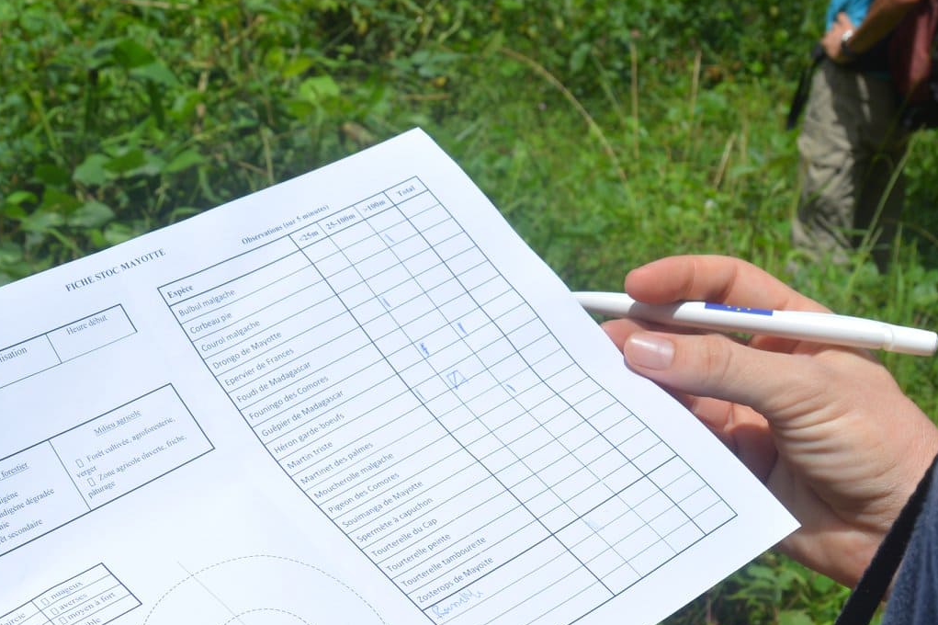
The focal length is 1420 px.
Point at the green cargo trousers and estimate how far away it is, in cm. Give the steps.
Location: (849, 164)
Edge pixels: (846, 255), (853, 69)
Size in pixels = √((853 − 846)² + (255 − 69)²) = 186 px
Actual size ≈ 42.5 cm
Depth = focal length × actual size / size in pixels = 1420 × 42.5 / 186 = 324.5 cm
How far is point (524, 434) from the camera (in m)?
1.11
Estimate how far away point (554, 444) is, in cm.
110.5
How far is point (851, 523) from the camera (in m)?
1.21
